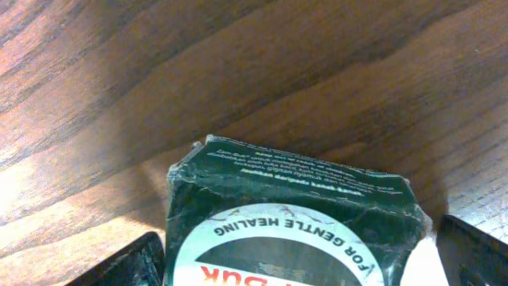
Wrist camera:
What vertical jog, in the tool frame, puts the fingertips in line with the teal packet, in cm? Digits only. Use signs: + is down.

-2.3

